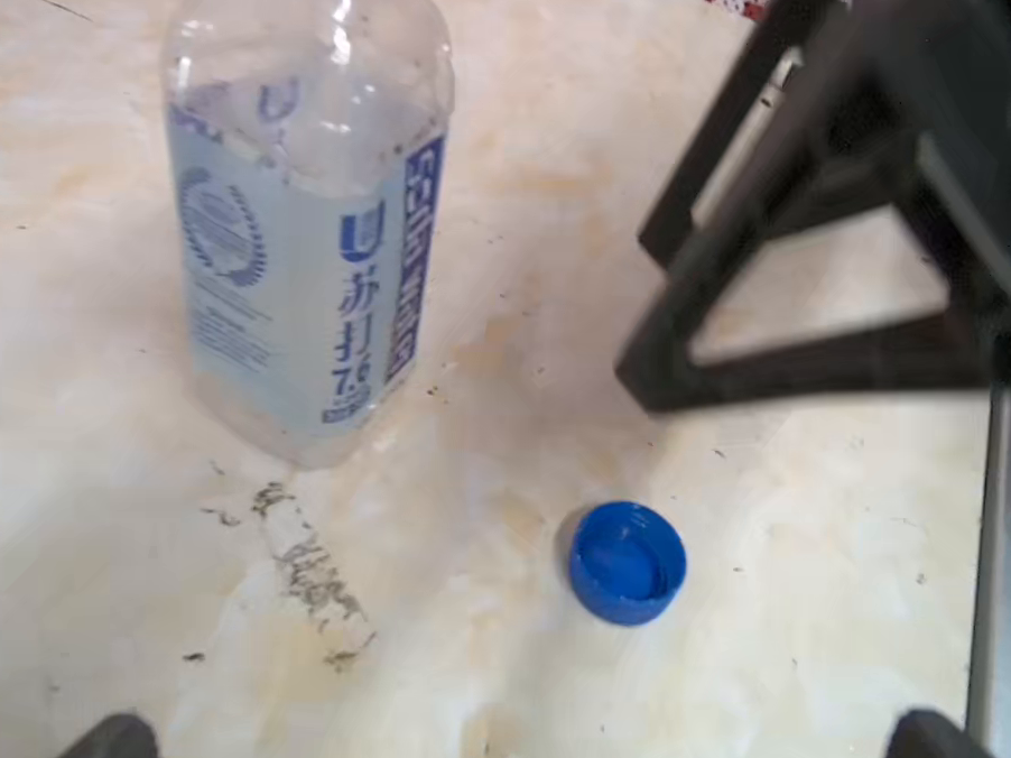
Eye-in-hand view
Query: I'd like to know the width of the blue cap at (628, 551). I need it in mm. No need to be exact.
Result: 32
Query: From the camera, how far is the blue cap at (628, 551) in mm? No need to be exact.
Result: 225
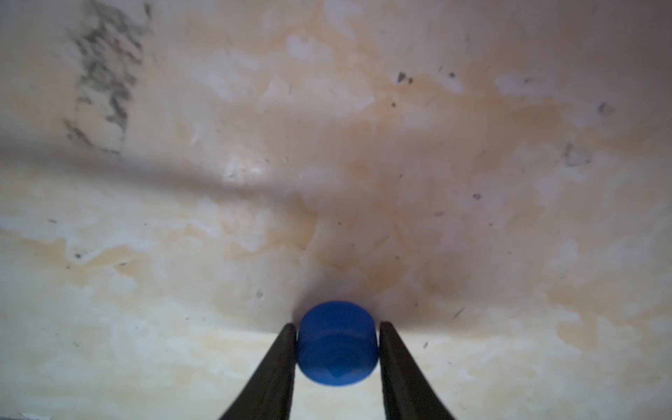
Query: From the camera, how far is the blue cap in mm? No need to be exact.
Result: 86
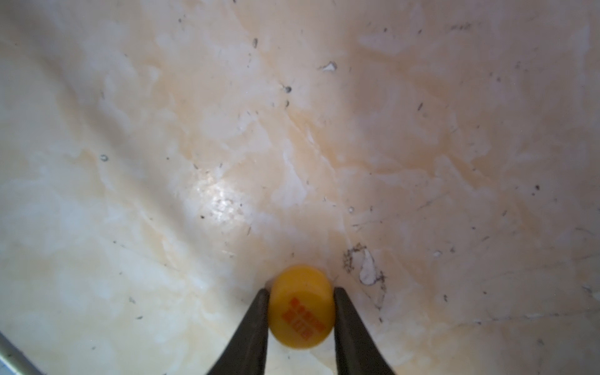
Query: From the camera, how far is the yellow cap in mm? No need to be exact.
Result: 82
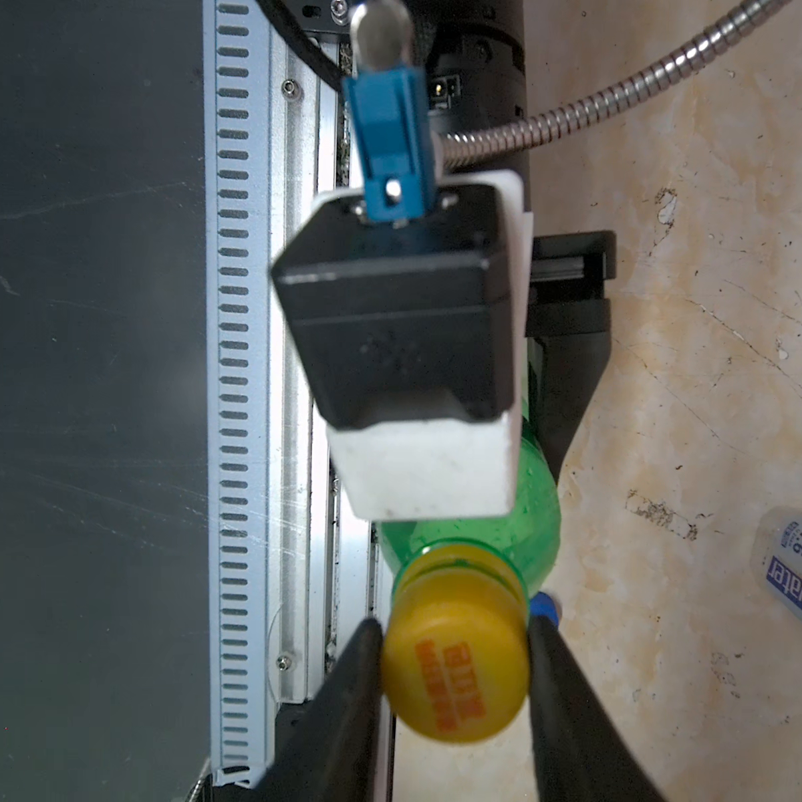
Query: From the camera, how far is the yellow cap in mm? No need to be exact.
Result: 80
